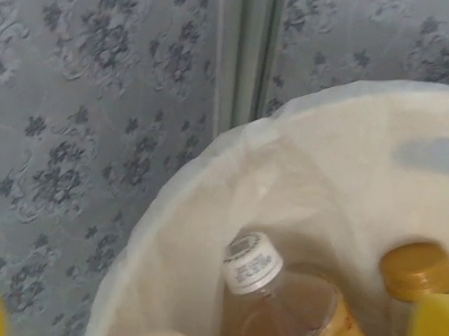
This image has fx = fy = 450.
To line up sideways with the white cap at x=252, y=261, should the gripper move to the left or to the right? right
In this gripper-camera shot, is the bin at x=360, y=168 positioned more than 0.1 meters from the fingertips, measured point to point? True or false? true
Is the gold cap at x=415, y=269 more than 0.1 meters distant from the gripper fingertips along a straight line? True or false? true
Does the white cap at x=252, y=261 need to move down or up in the image so that it reaches the bin at x=360, y=168? up
